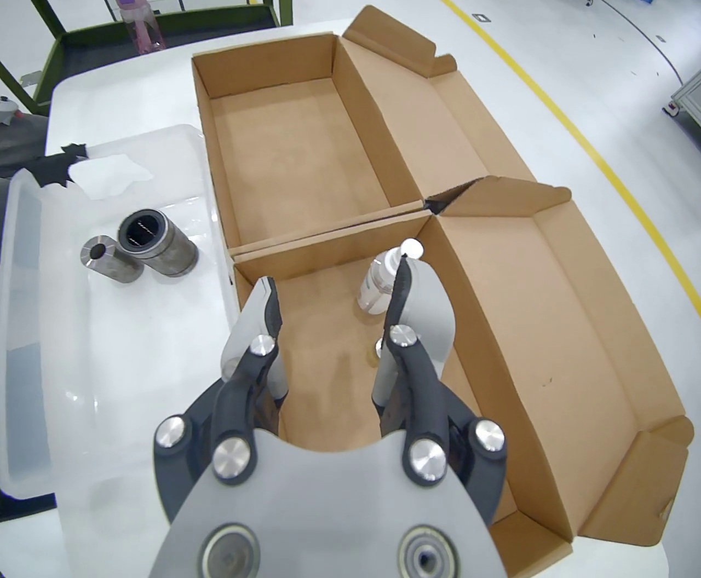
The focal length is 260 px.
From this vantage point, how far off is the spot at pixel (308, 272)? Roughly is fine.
About 32 cm.
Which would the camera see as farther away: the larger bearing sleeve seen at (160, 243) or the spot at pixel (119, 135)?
The spot at pixel (119, 135).
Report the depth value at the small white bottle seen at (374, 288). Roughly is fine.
About 23 cm.
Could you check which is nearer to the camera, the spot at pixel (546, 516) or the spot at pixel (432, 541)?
The spot at pixel (432, 541).
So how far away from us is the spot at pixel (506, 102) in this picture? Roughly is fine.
About 140 cm.
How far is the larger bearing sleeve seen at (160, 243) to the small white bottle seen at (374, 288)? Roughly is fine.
About 21 cm.
